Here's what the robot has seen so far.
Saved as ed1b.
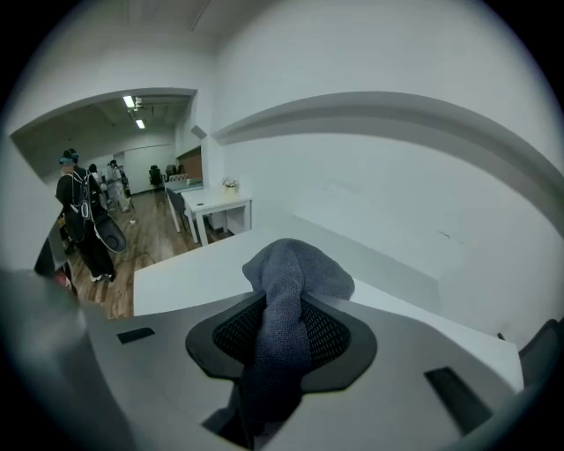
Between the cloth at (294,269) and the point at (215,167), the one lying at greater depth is the point at (215,167).
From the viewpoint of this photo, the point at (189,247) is 1.6 m away.
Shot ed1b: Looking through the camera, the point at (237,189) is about 1.5 m away.
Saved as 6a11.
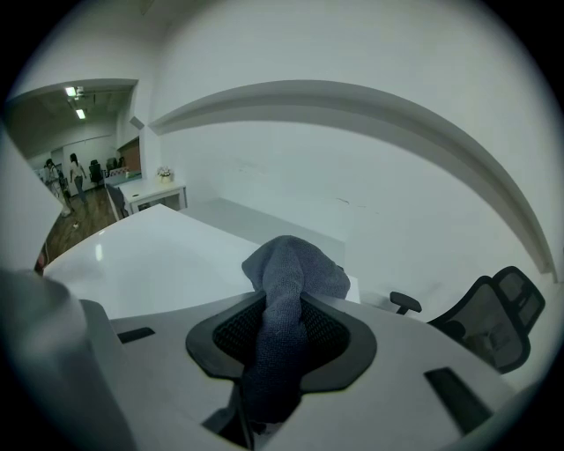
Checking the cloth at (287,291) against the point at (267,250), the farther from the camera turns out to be the point at (267,250).
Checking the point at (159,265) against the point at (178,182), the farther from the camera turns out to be the point at (178,182).
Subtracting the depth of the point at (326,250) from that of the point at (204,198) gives 0.4 m.
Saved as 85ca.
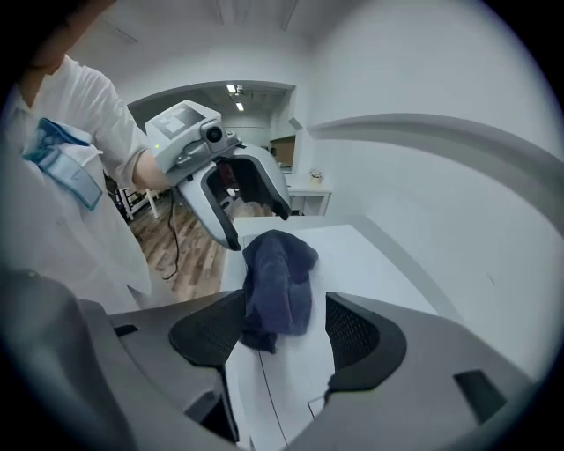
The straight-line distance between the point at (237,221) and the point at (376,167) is 1.0 m.
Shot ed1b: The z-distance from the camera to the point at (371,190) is 0.6 m.
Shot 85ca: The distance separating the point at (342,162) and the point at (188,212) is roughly 2.7 m.
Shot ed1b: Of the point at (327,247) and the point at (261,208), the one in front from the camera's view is the point at (327,247).
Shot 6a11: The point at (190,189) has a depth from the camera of 1.1 m.
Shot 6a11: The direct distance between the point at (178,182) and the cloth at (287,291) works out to 1.6 m.
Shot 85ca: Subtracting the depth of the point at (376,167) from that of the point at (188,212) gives 1.5 m.
